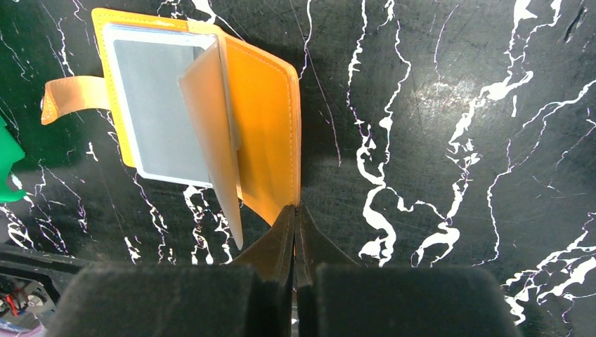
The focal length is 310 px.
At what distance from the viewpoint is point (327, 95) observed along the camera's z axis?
0.562 feet

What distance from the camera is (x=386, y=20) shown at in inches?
5.77

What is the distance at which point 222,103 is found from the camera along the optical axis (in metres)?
0.16

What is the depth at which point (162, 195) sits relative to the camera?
238 millimetres

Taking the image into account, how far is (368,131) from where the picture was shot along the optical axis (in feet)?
0.58

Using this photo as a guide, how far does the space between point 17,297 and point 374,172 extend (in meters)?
0.46

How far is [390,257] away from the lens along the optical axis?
0.729 feet

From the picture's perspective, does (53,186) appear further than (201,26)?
Yes

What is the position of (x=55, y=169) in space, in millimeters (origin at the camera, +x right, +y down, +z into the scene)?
(-200, -2, 248)

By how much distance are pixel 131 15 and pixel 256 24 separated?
0.07 m

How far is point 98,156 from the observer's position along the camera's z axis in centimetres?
23.1

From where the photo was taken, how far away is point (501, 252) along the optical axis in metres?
0.20

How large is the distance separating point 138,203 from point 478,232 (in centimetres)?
25.4

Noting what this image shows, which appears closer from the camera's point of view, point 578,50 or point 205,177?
point 578,50

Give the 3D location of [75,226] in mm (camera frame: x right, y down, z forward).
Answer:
(-209, 51, 282)

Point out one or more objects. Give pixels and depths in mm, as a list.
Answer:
- closing strap (70, 98): 191 mm

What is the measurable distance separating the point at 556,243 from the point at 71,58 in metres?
0.33
